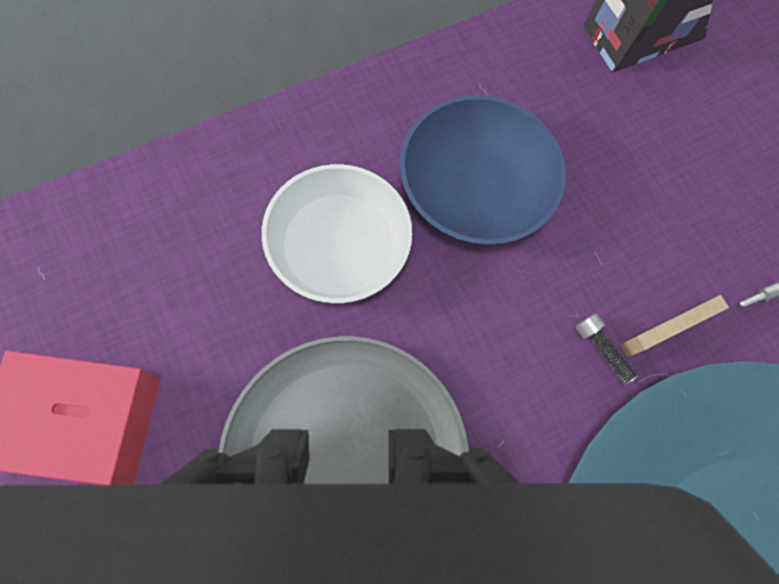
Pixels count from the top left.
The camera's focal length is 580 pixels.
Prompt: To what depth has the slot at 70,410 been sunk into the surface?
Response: 0.3 cm.

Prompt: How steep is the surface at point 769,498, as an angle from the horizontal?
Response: 0°.

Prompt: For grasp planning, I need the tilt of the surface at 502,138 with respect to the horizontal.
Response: 37°.

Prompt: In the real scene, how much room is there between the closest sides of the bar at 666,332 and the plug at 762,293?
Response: 2.2 cm.

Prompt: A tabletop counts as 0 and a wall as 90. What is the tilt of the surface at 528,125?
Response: 62°.

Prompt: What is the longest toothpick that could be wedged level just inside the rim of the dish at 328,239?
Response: 8.4 cm.

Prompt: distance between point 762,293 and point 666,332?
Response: 8.4 cm.

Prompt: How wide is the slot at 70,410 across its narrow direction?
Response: 0.6 cm.

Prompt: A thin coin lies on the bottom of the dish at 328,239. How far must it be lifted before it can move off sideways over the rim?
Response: 2.0 cm.

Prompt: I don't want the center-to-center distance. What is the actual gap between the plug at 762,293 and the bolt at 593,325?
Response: 8.7 cm.

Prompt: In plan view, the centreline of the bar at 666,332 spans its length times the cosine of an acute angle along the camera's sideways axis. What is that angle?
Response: 26°.

